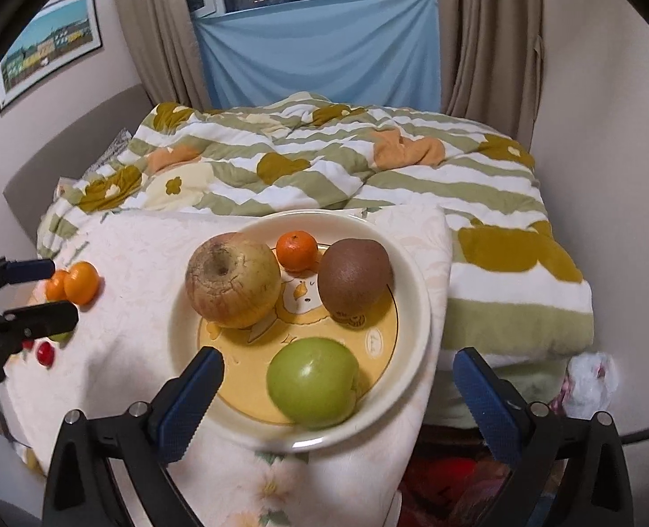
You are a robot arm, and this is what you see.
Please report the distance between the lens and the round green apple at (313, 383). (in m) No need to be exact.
Roughly 0.13 m.
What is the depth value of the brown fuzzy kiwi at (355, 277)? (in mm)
186 mm.
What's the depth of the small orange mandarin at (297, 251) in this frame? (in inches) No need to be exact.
9 in, roughly.
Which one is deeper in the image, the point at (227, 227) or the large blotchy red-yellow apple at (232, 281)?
I think the point at (227, 227).
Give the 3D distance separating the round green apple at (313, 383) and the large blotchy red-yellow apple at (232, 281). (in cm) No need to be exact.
Looks like 8 cm.
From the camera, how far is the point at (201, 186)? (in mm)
Approximately 742 mm.
